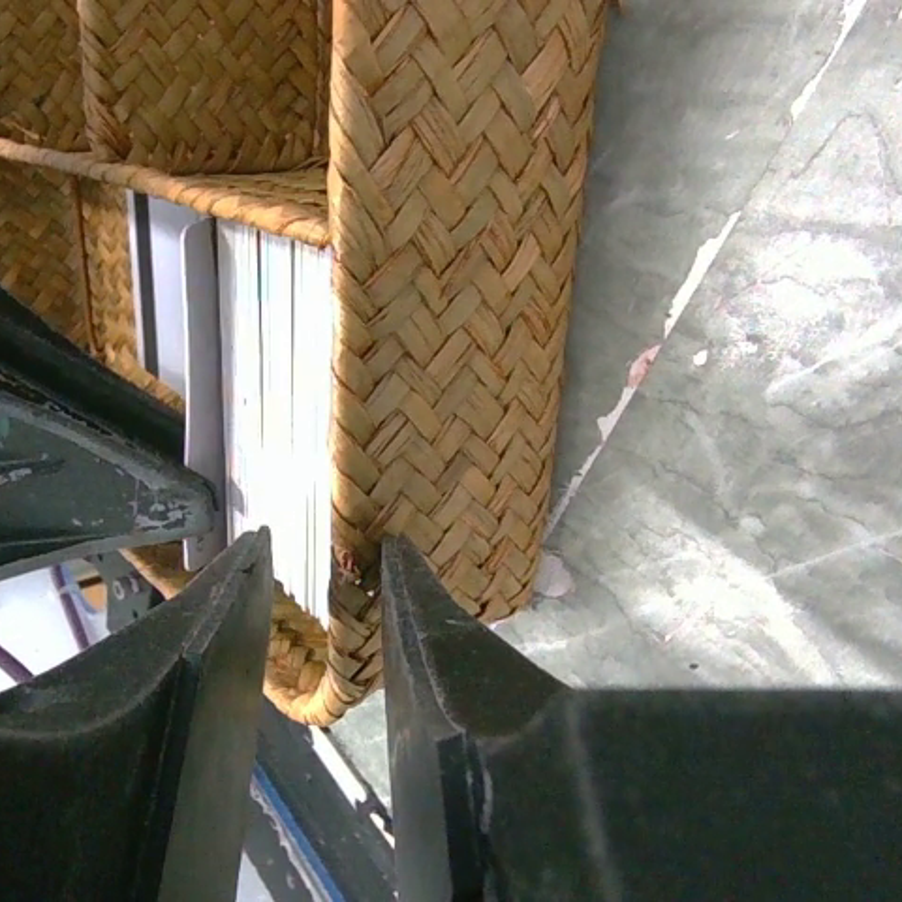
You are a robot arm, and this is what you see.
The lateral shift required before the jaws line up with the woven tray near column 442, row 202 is 1.9 cm right.
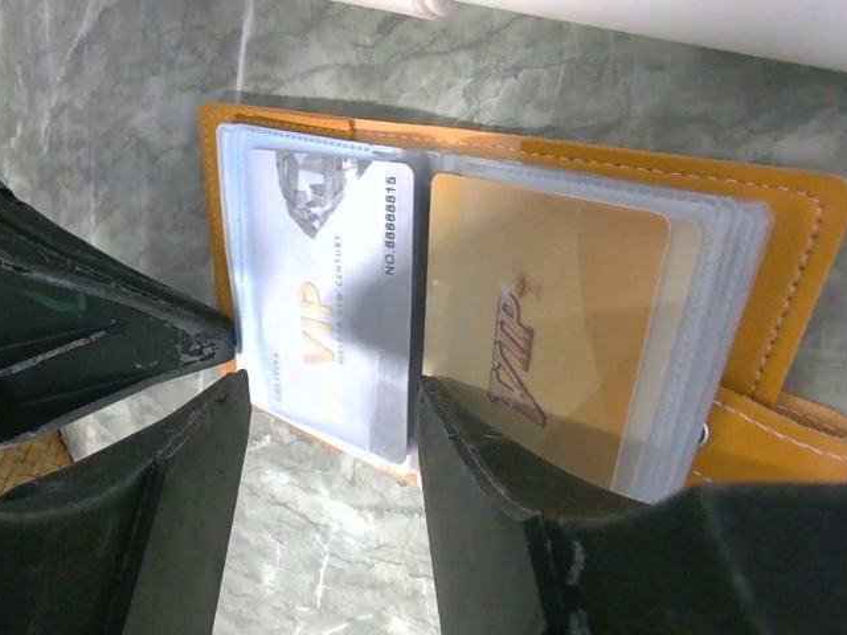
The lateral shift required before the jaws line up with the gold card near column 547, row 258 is 4.6 cm right.
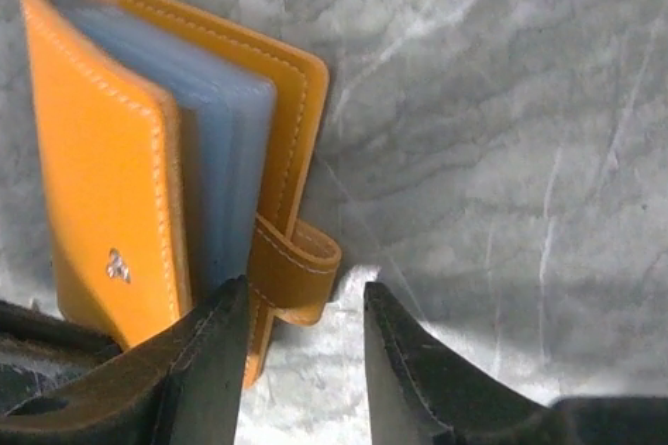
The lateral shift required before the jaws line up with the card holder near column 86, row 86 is 4.1 cm left.
